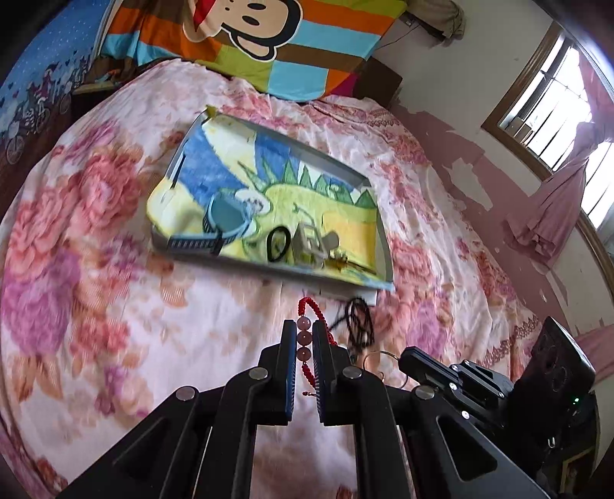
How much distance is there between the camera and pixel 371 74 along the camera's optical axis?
4.054ft

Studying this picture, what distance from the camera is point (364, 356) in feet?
0.998

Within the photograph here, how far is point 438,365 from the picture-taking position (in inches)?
6.05

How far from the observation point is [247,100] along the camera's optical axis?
418 millimetres

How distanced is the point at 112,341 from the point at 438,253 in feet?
2.176

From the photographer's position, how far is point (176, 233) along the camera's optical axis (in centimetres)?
22.7

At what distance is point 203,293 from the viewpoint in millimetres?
232

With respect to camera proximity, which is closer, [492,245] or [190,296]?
[190,296]

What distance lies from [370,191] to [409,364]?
0.373m

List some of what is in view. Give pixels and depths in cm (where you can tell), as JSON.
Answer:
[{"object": "grey tray", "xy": [268, 268], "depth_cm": 27.0}, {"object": "red cord bracelet", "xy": [307, 307]}, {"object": "black ring", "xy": [278, 243]}, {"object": "blue watch", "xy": [226, 218], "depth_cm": 25.2}, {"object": "thin gold hoop", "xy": [378, 361]}, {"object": "floral bedspread", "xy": [115, 287], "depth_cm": 17.5}]

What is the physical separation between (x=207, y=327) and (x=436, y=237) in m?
0.691

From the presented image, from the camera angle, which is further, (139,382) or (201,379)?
(201,379)

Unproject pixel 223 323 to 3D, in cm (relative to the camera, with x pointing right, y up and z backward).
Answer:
(-8.3, -5.8, -23.4)

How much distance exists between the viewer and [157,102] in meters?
0.294

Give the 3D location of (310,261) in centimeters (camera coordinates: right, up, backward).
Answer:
(0.9, 0.8, -30.3)

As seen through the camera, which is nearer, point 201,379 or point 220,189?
point 201,379

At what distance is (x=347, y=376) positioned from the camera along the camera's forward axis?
0.075m

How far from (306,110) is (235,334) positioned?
1020 mm
